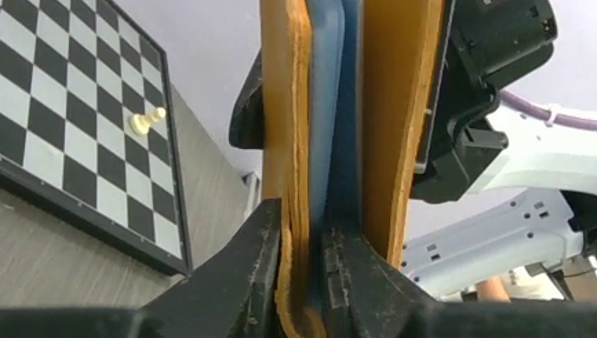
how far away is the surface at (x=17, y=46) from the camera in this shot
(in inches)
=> 18.1 inches or so.
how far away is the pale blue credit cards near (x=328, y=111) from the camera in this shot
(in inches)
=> 4.7 inches or so.
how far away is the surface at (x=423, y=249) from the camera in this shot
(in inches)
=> 22.4 inches or so.
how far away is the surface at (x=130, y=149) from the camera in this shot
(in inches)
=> 21.6 inches or so.
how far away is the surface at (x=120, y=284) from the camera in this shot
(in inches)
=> 18.8 inches or so.
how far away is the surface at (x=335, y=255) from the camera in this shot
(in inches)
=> 4.1 inches or so.
